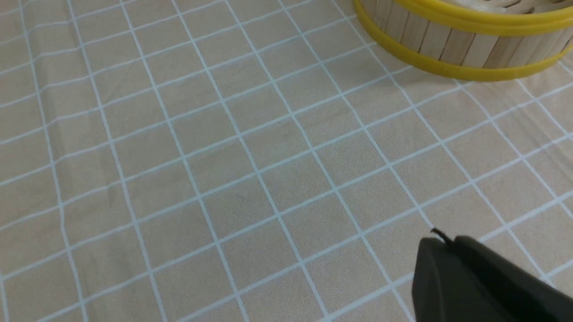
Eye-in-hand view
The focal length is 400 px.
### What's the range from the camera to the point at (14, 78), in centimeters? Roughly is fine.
Approximately 36 cm.

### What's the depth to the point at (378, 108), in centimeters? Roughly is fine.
Estimated at 34 cm.

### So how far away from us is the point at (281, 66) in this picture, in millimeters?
The depth is 367 mm.

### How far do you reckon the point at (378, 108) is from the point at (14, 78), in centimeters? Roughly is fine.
About 32 cm.

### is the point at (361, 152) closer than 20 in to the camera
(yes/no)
Yes

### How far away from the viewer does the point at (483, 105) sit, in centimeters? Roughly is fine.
Approximately 34 cm.

